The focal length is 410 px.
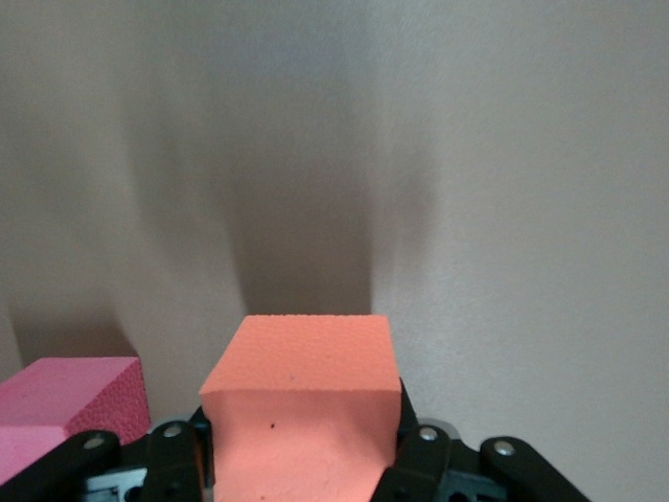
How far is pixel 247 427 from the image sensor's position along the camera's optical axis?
0.377 ft

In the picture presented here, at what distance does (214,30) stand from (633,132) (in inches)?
7.69

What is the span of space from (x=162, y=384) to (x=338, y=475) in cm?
14.9

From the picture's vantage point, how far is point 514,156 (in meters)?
0.187

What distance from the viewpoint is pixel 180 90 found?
19.0 cm

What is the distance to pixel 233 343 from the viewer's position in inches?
5.53

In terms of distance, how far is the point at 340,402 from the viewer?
11.3 cm

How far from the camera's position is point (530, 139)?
18.5 cm

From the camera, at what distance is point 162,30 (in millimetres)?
185

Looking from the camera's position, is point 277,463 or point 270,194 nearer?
point 277,463

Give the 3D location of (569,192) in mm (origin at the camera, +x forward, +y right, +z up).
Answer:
(189, 109, 29)

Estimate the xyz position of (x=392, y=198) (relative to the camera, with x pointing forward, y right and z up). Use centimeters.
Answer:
(19.5, 2.6, 2.7)

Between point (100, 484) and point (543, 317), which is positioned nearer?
point (100, 484)

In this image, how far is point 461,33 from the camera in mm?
177

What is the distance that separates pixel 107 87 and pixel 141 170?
41mm

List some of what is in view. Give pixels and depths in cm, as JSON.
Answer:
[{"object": "orange block", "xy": [303, 413], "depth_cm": 11.3}]

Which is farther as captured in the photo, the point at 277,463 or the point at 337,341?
the point at 337,341

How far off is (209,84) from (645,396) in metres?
0.269
